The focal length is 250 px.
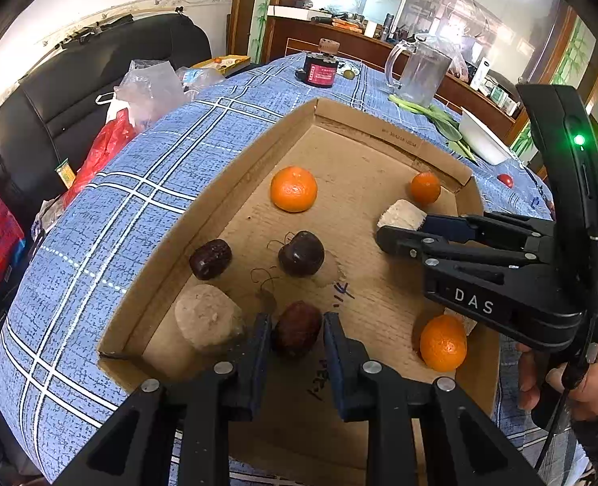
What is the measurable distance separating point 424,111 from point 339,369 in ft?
1.58

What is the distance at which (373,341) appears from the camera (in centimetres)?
13.4

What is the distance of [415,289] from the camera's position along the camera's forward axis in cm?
16.1

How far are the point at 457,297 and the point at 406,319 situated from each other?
0.212ft

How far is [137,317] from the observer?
3.83 inches

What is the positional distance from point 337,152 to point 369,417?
0.23m

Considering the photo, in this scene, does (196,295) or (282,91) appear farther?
(282,91)

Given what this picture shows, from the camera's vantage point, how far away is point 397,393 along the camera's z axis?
0.06m

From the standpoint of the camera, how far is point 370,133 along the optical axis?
9.80 inches

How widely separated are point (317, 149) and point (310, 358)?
194 millimetres

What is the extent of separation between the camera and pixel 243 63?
920 mm

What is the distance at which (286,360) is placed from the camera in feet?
0.39

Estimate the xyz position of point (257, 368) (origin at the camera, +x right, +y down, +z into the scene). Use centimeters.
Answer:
(-1.4, 4.3, 7.6)

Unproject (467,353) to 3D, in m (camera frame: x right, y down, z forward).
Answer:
(0.120, 0.076, 0.131)

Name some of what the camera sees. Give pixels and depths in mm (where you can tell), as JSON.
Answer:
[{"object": "white dish", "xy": [483, 139], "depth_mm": 321}, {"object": "dark jar", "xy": [321, 69], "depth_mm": 333}, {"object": "pale chunk", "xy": [207, 317], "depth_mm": 99}, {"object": "dark plum", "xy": [301, 253], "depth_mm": 137}, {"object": "dark red date", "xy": [298, 329], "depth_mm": 111}, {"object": "glass mug", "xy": [419, 73]}]

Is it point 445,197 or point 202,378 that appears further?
point 445,197

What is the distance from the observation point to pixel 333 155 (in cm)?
23.4

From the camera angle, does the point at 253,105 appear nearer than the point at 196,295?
No
